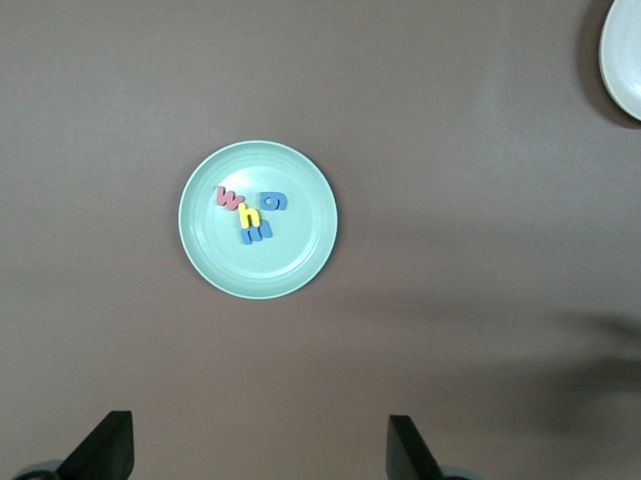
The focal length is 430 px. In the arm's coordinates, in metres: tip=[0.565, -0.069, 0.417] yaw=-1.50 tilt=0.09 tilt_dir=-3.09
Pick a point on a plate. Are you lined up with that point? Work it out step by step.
Plate: pixel (258, 209)
Going straight down, the gripper lands at: (281, 263)
Offset right in the image ≈ -0.028 m
Offset up in the image ≈ 0.070 m
Image right, in the arm's axes = (cos(yaw), sin(yaw)) = (cos(-1.50), sin(-1.50)) = (0.071, -0.997)
Image up, in the arm's axes = (-sin(yaw), cos(yaw)) = (0.997, 0.071)
Move = offset right · image right + offset up · image up = -0.028 · (0.071, -0.997) + 0.070 · (0.997, 0.071) = (0.068, 0.033) m
Target = tip + move = (0.565, -0.069) + (0.068, 0.033) = (0.633, -0.036) m
Length of the move = √(0.068² + 0.033²) = 0.076 m
Lined up (within 0.02 m)? 0.076 ≥ 0.02, so no
